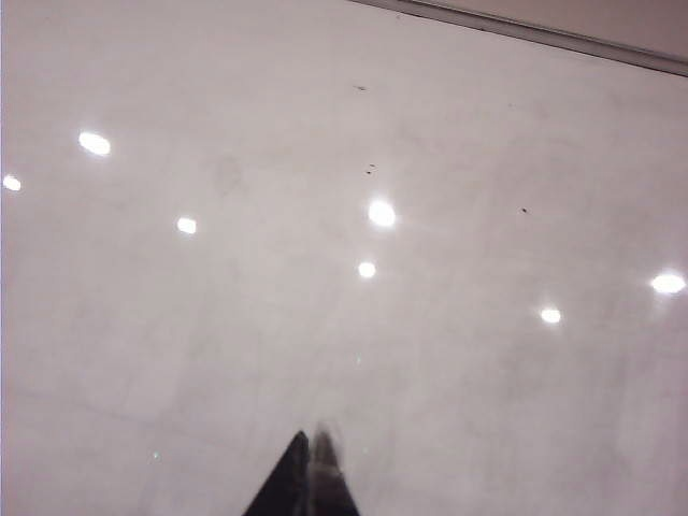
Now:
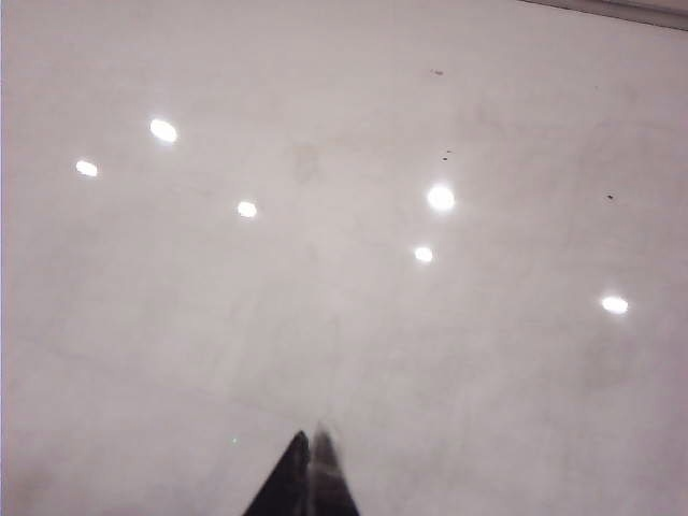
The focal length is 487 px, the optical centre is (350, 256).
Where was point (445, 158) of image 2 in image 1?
[369, 172]
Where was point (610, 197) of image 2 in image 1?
[524, 210]
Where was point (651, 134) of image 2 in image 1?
[561, 152]
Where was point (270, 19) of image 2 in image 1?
[191, 31]
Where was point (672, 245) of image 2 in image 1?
[581, 256]
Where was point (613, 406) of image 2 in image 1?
[531, 412]
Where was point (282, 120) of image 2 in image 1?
[204, 133]
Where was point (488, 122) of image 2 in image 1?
[410, 138]
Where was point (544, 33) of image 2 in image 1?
[462, 54]
